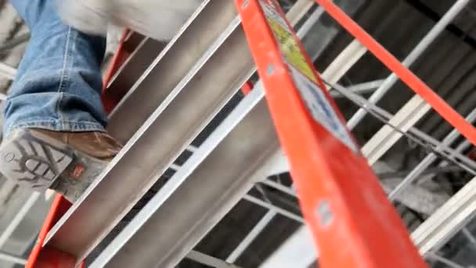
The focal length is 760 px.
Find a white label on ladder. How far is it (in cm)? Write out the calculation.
Position in the image: (322, 109)
Edge pixels: (288, 64), (355, 152)
Size in the image = sqrt((355 - 288)**2 + (152 - 64)**2) = 111 px
Physical size ~ 15.9 cm
Depth = focal length * physical size / size in the image = 760 * 15.9 / 111 = 108.9 cm
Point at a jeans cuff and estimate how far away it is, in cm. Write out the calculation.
Position in the image: (57, 126)
Edge pixels: (5, 129), (103, 126)
Size in the image = sqrt((103 - 5)**2 + (129 - 126)**2) = 98 px
Physical size ~ 19.4 cm
Depth = focal length * physical size / size in the image = 760 * 19.4 / 98 = 150.4 cm
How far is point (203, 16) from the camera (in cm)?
159.9
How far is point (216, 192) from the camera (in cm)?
129.7
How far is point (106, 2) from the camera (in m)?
1.641
